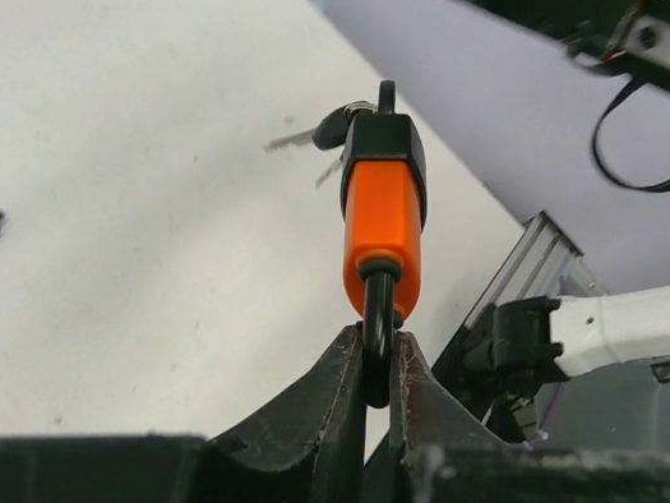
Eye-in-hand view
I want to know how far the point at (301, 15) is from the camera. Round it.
Somewhere near 76 cm.

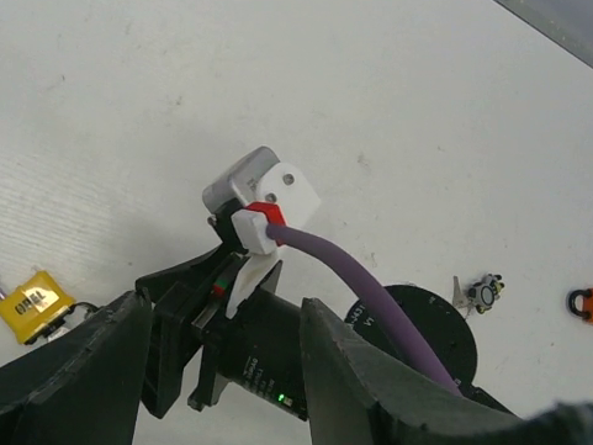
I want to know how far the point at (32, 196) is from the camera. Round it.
Somewhere near 39 cm.

